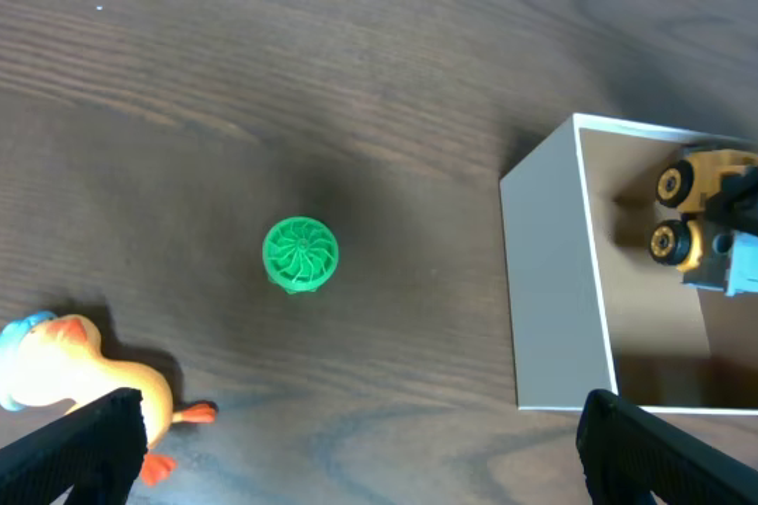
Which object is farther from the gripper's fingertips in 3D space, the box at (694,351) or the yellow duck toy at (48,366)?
The box
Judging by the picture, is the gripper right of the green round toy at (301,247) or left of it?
Right
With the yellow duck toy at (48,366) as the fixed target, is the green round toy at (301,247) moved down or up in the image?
Down
